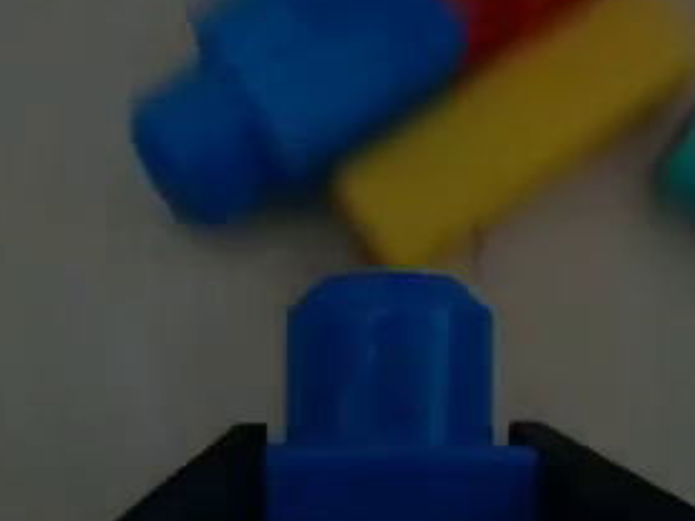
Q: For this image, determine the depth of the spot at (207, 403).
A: 15.8 centimeters
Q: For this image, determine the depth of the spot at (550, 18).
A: 15.9 centimeters
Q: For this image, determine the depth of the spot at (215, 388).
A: 15.8 centimeters
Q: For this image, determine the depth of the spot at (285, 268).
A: 16.4 centimeters
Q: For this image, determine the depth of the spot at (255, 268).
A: 16.4 centimeters
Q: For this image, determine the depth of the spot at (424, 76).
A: 14.3 centimeters
